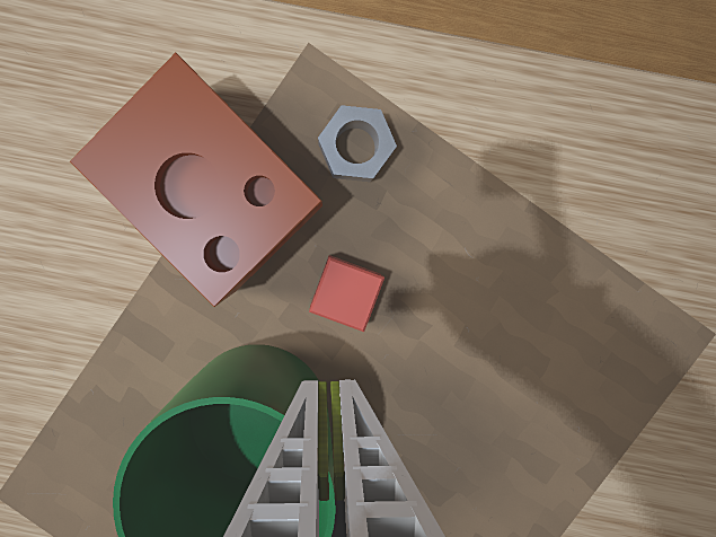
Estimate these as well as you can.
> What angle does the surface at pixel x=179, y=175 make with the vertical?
Roughly 90°
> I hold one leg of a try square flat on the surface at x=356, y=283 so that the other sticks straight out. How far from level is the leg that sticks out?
Roughly 90°
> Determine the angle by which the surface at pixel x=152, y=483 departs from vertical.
Roughly 1°
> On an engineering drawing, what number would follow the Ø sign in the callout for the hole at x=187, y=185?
Roughly 32 millimeters
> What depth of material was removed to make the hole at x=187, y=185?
Roughly 8 millimeters
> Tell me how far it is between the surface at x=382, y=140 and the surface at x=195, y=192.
Roughly 106 millimeters
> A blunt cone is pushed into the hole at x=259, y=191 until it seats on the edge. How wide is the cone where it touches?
Roughly 15 millimeters
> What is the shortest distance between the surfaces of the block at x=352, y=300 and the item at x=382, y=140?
Roughly 47 millimeters
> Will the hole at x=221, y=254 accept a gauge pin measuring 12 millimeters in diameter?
Yes
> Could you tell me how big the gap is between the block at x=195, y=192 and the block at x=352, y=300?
Roughly 24 millimeters
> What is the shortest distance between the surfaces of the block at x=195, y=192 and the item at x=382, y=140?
Roughly 16 millimeters
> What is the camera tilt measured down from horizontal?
Roughly 83°
